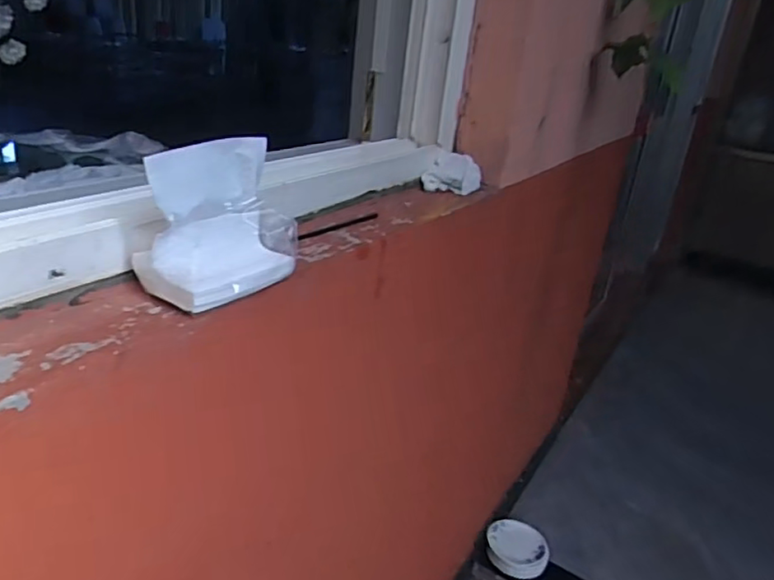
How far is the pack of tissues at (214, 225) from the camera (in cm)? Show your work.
Opposite edges: (215, 139), (214, 308)
Physical span ≈ 15.5 cm
Span in pixels = √((215 − 214)² + (308 − 139)²) = 169 px
Focal length ≈ 610 px
Distance from the camera = focal length × physical span / span in pixels = 610 × 15.5 / 169 = 55.9 cm
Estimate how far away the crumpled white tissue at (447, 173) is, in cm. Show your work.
Opposite edges: (420, 177), (482, 177)
Physical span ≈ 10.1 cm
Span in pixels = 482 − 420 = 62 px
Distance from the camera = focal length × physical span / span in pixels = 610 × 10.1 / 62 = 99.4 cm
